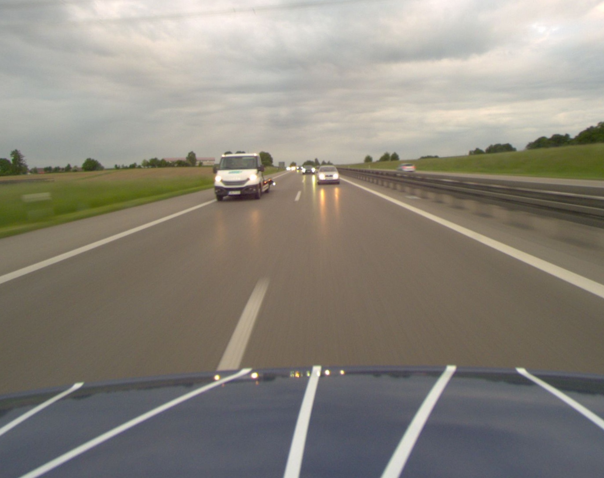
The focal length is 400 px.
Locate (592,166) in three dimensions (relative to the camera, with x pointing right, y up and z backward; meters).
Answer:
(25.59, 6.30, -33.29)

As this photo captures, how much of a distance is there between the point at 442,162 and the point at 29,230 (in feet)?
238

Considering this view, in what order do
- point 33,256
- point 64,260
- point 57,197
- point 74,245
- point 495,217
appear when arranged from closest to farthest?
point 64,260 → point 33,256 → point 74,245 → point 495,217 → point 57,197

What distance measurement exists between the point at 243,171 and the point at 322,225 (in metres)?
8.51

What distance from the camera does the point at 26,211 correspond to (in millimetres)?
14578

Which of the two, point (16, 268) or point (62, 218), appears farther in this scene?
point (62, 218)

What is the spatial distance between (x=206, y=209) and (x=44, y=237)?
19.5 ft

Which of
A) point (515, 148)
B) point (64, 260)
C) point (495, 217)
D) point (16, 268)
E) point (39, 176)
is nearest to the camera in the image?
point (16, 268)

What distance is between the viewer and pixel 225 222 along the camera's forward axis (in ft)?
39.6

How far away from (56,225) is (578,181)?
30693 mm

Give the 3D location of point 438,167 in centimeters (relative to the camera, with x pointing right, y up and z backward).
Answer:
(2302, 1198, -6480)

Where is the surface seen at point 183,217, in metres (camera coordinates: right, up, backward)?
(-4.01, 0.81, -13.84)

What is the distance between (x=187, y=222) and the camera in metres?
12.4

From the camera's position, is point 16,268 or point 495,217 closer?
point 16,268

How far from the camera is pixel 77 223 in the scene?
13403 millimetres

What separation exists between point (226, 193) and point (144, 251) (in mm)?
9511

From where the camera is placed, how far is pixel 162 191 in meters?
26.2

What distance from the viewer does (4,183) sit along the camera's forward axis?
22.1m

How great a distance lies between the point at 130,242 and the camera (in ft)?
31.3

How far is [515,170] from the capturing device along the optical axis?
1588 inches

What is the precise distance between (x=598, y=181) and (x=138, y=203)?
94.5 feet

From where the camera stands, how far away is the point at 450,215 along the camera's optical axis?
12029 millimetres
